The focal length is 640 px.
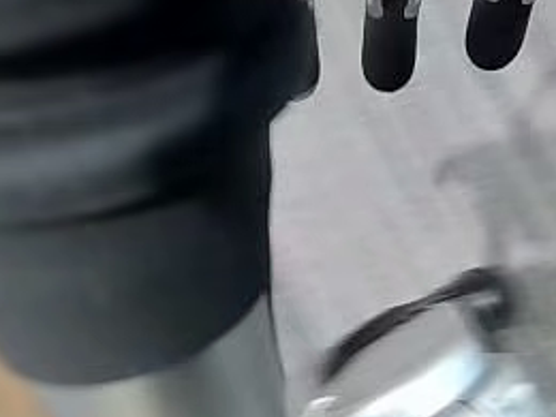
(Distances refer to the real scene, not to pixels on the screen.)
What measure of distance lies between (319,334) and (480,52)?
0.430 metres

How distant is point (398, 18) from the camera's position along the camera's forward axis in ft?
0.531

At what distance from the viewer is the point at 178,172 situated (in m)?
0.062

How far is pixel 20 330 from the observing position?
0.229ft

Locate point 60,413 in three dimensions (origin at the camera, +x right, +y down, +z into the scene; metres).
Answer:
(-0.024, 0.023, 0.076)

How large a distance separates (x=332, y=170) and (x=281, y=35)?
50.7 centimetres

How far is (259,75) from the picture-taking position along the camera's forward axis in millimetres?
63

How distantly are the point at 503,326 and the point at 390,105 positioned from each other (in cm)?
21.1

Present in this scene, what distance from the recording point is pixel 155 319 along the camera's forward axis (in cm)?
7.3

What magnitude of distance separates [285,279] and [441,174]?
169mm

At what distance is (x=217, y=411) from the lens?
0.084m

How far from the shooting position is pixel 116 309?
7.1cm

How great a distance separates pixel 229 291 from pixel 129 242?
0.60 inches

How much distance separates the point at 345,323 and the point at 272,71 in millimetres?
526

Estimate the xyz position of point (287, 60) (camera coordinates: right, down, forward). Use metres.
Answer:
(0.001, -0.015, 0.067)

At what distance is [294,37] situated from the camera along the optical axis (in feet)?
0.220

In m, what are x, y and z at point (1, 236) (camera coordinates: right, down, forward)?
(-0.026, 0.003, 0.064)

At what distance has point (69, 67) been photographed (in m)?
0.053
